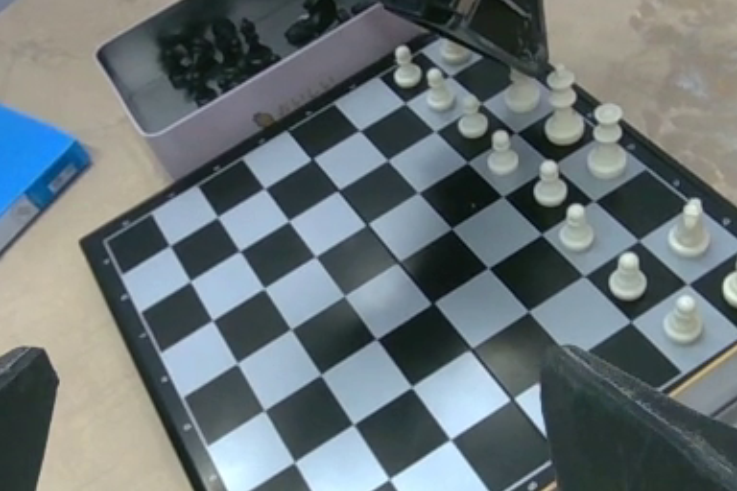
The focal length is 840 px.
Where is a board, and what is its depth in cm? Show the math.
Location: (346, 288)
Endpoints: (183, 464), (661, 153)
Apparent size = √((661 - 183)² + (464 - 153)²) = 570 px
True size ≈ 27.9 cm
Distance = focal length × true size / apparent size = 840 × 27.9 / 570 = 41.1 cm
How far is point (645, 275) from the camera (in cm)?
38.0
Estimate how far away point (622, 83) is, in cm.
47.0
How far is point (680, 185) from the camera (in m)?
0.40
